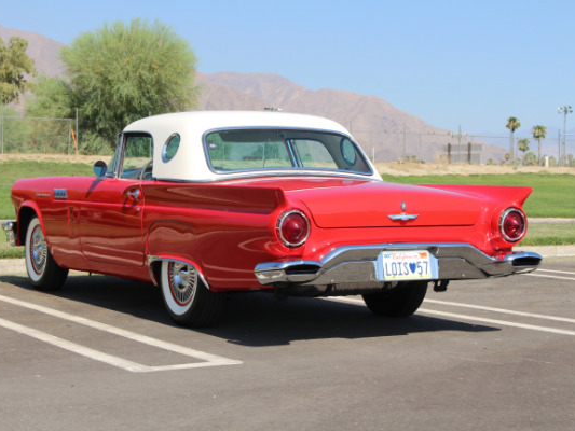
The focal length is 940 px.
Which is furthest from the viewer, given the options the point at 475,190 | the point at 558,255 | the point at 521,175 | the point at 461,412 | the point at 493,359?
the point at 521,175

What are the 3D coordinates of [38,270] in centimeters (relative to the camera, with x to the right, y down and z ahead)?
(-261, 58, 979)

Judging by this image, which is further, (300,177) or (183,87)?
(183,87)

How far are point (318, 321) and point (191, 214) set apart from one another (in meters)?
1.55

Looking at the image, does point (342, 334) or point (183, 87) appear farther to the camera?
point (183, 87)

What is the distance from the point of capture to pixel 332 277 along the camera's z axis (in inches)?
251

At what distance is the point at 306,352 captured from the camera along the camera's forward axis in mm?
6405

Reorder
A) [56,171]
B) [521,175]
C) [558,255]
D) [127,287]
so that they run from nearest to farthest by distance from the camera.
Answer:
[127,287] < [558,255] < [56,171] < [521,175]

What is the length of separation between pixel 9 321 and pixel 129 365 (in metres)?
2.19

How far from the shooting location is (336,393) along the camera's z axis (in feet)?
16.9

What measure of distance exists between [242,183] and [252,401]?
2753 millimetres

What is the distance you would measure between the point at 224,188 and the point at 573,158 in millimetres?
63552

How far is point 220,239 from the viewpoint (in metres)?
6.75

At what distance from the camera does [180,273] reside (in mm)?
7357

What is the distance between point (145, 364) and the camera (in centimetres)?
593

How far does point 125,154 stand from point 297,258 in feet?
9.36

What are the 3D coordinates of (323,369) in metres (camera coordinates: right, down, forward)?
(0.22, 0.95, 5.83)

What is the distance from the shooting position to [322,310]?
854 centimetres

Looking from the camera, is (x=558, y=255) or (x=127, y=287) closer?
(x=127, y=287)

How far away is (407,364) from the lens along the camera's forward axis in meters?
5.98

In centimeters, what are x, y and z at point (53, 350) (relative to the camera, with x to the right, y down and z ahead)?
(-161, 93, 642)

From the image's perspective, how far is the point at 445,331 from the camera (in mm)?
7427

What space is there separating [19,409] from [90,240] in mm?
3930
